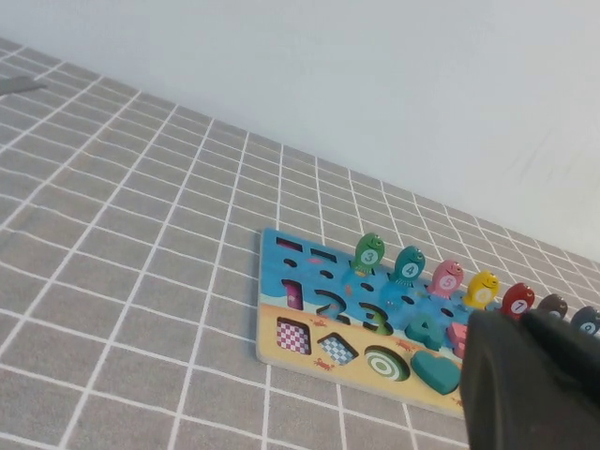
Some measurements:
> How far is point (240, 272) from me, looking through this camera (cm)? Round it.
45 cm
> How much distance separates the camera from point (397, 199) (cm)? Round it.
76 cm
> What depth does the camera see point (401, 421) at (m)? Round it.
0.37 m
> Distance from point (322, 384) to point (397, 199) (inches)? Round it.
17 in
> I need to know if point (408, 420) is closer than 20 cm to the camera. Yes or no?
no
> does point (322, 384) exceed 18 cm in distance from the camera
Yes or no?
yes
